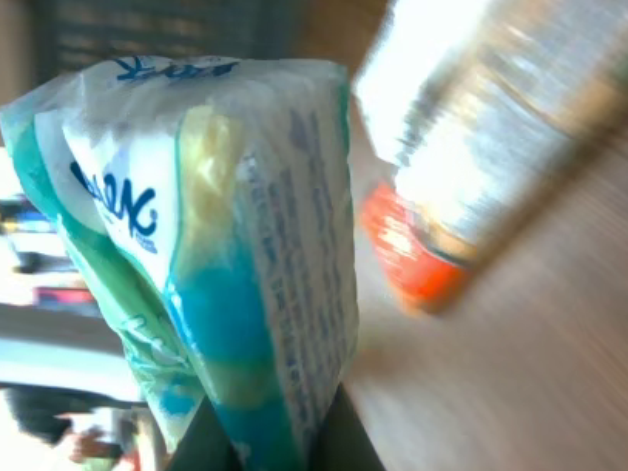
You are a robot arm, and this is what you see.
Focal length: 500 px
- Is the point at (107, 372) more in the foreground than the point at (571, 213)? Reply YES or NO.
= NO.
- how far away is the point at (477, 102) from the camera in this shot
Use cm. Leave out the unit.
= 26.4
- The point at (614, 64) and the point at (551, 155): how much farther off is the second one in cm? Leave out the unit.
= 3.4
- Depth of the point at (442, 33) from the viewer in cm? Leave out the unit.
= 29.8
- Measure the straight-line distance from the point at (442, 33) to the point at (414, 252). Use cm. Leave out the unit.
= 13.2
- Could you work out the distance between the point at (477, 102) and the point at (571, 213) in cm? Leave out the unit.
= 7.2
